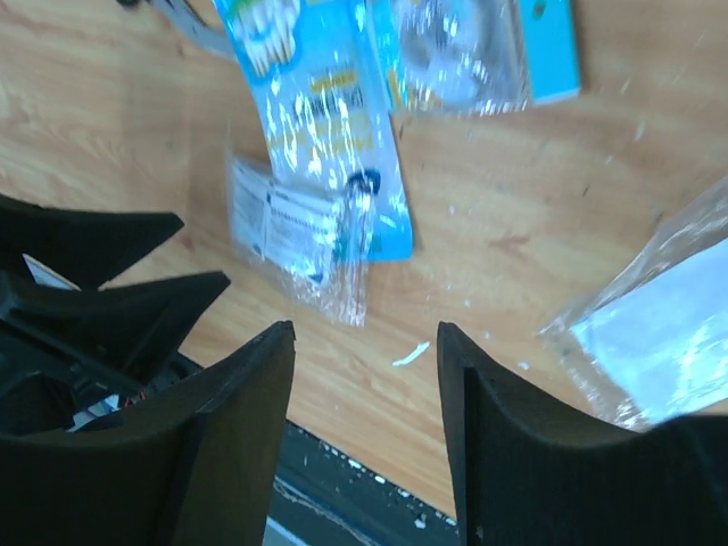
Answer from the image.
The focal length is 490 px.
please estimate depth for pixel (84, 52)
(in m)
0.396 metres
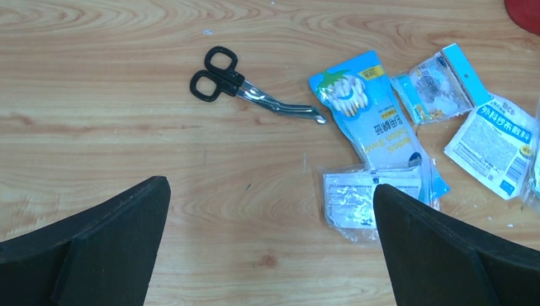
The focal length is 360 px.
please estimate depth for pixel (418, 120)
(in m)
0.385 metres
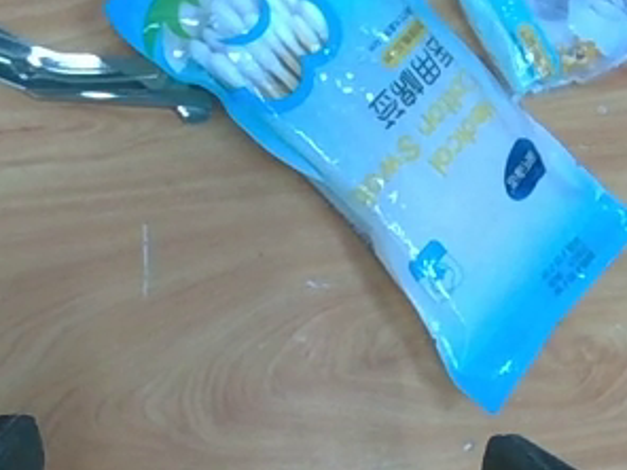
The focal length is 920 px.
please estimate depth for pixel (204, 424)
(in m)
0.277 metres
